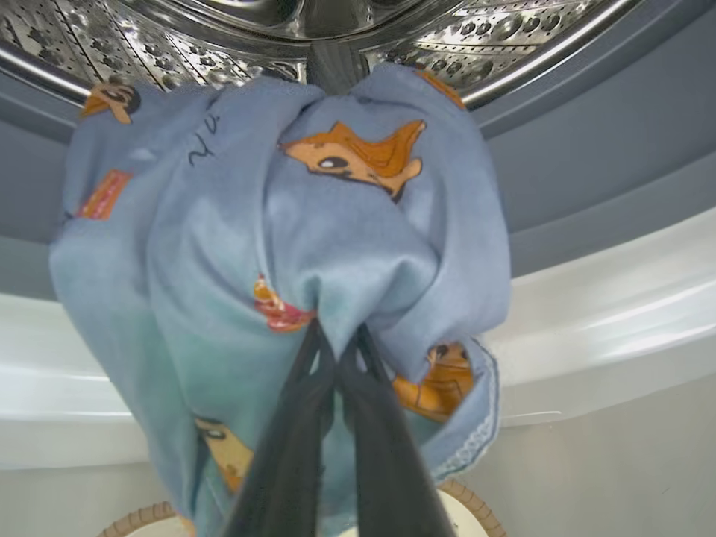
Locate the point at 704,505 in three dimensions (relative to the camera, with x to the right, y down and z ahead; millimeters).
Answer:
(366, 251, 374)

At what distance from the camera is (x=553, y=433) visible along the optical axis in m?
0.395

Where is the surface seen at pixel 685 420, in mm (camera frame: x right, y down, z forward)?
(385, 179, 424)

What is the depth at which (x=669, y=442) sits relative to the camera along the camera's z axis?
407mm

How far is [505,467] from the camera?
1.220ft

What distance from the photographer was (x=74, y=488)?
1.024 feet

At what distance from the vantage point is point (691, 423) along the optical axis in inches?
16.65

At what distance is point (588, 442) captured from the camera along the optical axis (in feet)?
1.298

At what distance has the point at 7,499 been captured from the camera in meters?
0.300

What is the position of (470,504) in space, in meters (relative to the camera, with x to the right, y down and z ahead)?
(0.077, 0.161, 0.251)

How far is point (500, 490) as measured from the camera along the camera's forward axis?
360 millimetres

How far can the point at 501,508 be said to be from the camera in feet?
1.153
